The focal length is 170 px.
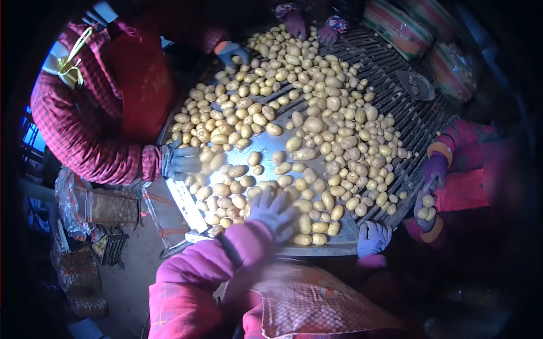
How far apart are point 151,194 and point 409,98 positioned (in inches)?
51.69

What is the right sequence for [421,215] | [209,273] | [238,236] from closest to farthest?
[209,273]
[238,236]
[421,215]

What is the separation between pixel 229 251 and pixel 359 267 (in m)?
0.330

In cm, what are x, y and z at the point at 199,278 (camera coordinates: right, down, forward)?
(-14.2, 17.1, 23.7)

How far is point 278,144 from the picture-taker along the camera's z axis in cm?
53.5

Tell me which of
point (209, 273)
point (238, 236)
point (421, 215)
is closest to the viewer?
point (209, 273)

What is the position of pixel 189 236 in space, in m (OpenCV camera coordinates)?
(-0.271, 0.169, 0.435)

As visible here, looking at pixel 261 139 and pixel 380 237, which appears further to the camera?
pixel 261 139

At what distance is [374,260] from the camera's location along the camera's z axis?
1.214ft

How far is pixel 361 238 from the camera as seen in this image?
448mm

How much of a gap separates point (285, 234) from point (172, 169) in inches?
14.88

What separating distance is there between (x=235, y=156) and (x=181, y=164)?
0.561 feet

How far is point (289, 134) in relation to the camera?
54.0 centimetres

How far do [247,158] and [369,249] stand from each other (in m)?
0.448

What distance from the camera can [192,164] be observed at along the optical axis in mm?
477

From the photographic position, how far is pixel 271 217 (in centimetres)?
40.2

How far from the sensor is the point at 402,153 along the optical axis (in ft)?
1.778

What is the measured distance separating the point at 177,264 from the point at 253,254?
0.149m

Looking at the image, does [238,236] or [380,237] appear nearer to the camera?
[238,236]

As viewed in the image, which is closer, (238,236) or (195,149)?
(238,236)

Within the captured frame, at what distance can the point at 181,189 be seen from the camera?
1.557ft

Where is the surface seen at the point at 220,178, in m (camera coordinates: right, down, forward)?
(-0.188, 0.000, 0.497)

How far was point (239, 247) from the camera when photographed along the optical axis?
1.018 feet
